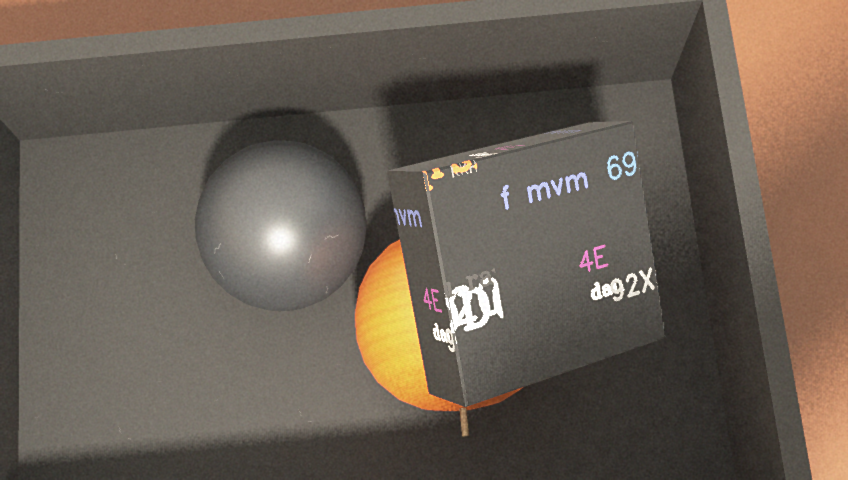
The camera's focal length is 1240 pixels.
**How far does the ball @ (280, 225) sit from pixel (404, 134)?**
approx 3.9 inches

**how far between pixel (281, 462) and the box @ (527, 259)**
About 5.9 inches apart.

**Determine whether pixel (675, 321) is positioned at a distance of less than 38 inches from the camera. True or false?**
true

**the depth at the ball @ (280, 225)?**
Somewhere near 17.9 inches.

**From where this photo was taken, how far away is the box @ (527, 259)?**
Close to 16.0 inches.

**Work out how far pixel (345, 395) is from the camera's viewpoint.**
Roughly 19.7 inches from the viewpoint.

